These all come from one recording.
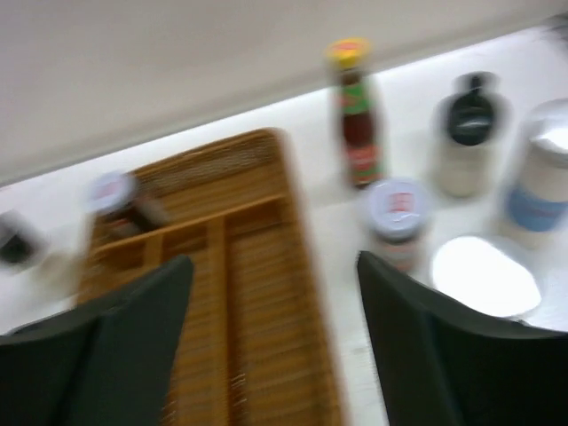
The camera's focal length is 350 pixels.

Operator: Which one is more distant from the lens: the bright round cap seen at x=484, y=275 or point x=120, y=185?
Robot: point x=120, y=185
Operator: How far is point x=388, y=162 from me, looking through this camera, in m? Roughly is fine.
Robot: 0.47
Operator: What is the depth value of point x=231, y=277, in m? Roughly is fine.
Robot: 0.42
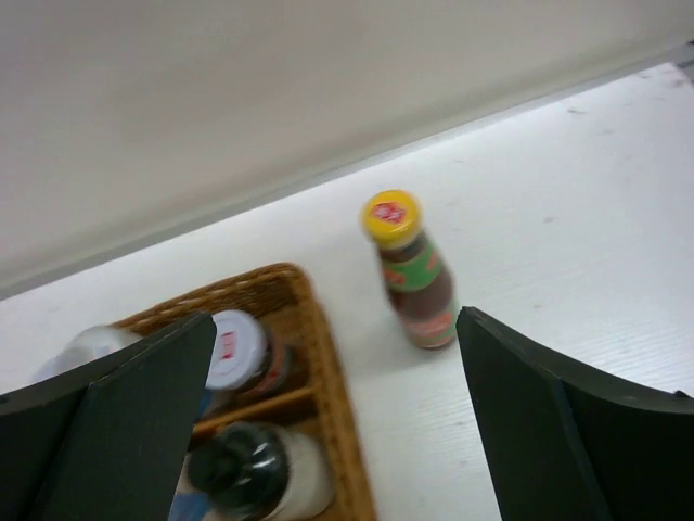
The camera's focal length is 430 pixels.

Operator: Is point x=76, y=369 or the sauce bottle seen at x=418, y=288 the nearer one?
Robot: point x=76, y=369
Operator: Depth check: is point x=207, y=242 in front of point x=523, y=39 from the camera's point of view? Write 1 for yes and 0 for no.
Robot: 0
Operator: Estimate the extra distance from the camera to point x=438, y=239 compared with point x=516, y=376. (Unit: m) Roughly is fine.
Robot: 0.34
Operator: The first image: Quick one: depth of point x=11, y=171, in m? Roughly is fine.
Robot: 0.70
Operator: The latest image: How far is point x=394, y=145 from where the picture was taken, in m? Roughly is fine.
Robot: 0.52
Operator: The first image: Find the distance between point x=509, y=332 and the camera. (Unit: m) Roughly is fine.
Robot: 0.06
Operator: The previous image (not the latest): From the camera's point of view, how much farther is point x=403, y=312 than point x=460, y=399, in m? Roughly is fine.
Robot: 0.03
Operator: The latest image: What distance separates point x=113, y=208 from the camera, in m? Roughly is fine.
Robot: 0.54
